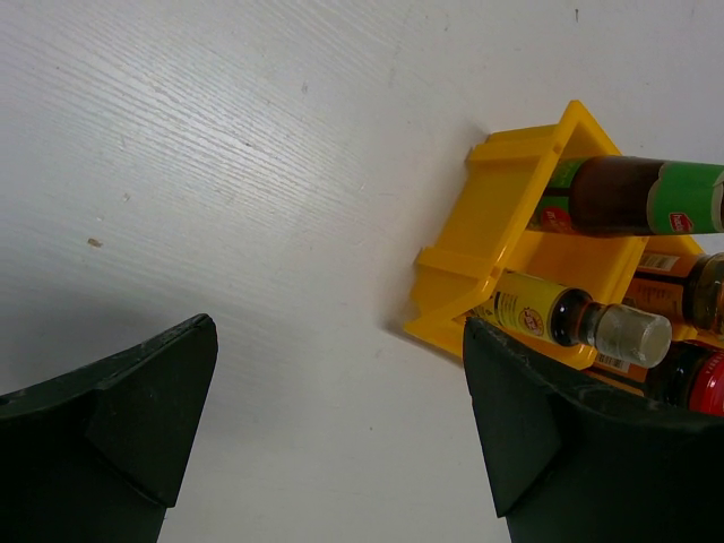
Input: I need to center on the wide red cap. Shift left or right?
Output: Right.
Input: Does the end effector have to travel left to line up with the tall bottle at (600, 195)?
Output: No.
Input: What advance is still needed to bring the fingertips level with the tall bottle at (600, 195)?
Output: 12.2 cm.
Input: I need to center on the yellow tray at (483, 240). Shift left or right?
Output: Right.
